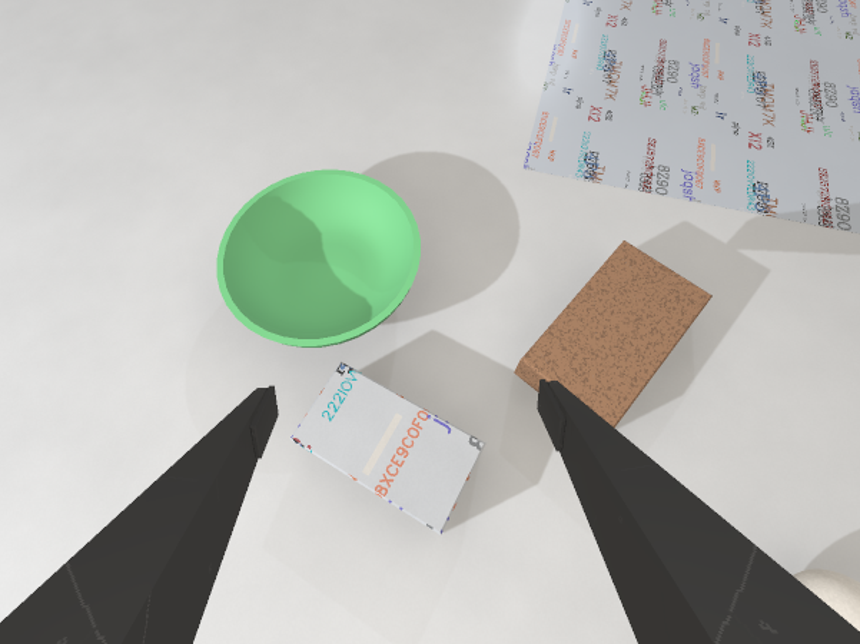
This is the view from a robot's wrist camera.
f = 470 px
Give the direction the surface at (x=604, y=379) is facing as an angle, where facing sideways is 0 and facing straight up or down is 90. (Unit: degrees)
90
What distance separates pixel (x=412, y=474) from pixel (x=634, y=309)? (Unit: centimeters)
11.2
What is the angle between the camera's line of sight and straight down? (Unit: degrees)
23
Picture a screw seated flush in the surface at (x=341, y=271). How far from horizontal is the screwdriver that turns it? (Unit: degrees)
90
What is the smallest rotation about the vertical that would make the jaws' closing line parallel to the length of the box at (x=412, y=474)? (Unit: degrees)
31
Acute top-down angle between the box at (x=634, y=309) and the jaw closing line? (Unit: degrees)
46
